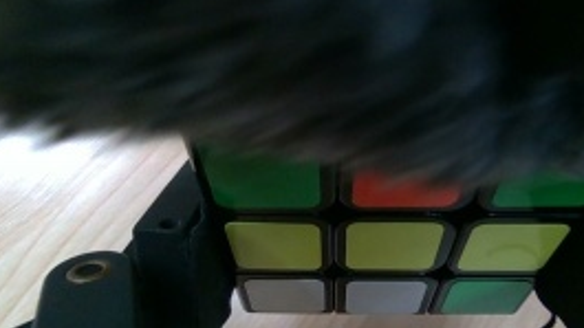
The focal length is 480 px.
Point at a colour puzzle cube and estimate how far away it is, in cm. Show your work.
Location: (360, 243)
Endpoints: (223, 228), (552, 257)
Size in pixels = sqrt((552 - 223)^2 + (257 - 228)^2) = 330 px
Real size: about 5.8 cm
Distance = focal length * real size / size in pixels = 480 * 5.8 / 330 = 8.4 cm
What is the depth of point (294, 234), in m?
0.081
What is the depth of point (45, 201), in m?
0.185
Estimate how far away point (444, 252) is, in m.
0.083
